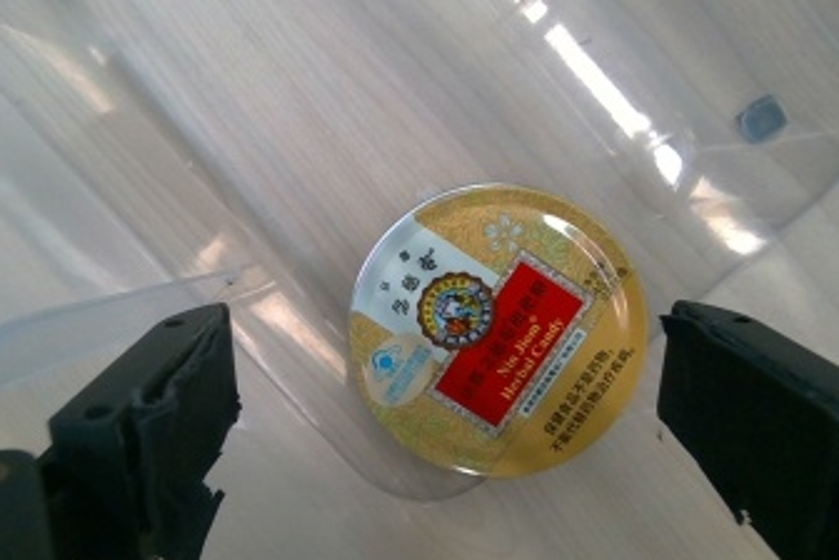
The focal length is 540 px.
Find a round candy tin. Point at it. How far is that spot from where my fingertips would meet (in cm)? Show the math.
Where the fingertips would meet: at (443, 321), depth ≈ 11.2 cm
Round candy tin: at (500, 321), depth ≈ 12.5 cm
Forward = object depth - fingertip depth = 12.5 - 11.2 = 1.3 cm
Right of the fingertips ≈ 1.4 cm
Down from the fingertips ≈ 0.1 cm
Total distance = √(forward² + right² + down²) = √(1.3² + 1.4² + 0.1²) = 1.9 cm
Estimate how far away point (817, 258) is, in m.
0.149
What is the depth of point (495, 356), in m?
0.126
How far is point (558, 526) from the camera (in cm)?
15.9
